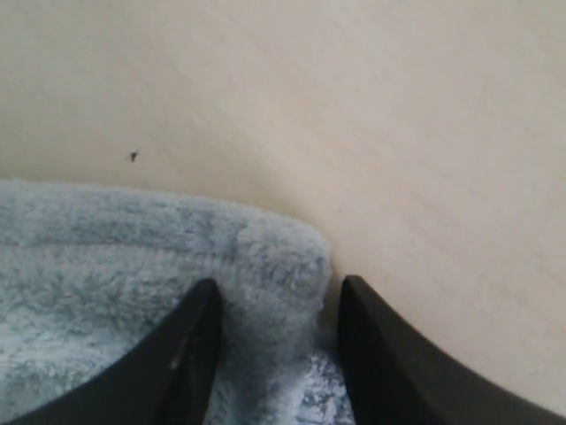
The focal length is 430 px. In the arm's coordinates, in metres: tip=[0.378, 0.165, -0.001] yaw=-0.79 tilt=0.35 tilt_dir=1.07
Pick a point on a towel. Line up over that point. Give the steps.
Towel: pixel (99, 261)
Spot straight below the gripper: (279, 309)
Offset right in the image ≈ -0.044 m
Offset up in the image ≈ 0.014 m
Image right, in the arm's axes = (cos(yaw), sin(yaw)) = (cos(-0.79), sin(-0.79)) = (0.704, -0.710)
Image up, in the arm's axes = (-sin(yaw), cos(yaw)) = (0.710, 0.704)
Move = offset right × image right + offset up × image up = -0.044 × (0.704, -0.710) + 0.014 × (0.710, 0.704) = (-0.021, 0.041) m
Target = tip + move = (0.378, 0.165) + (-0.021, 0.041) = (0.357, 0.206) m
Length of the move = √((-0.021)² + 0.041²) = 0.046 m
Lined up before the move (within 0.02 m)? 0.046 ≥ 0.02, so no
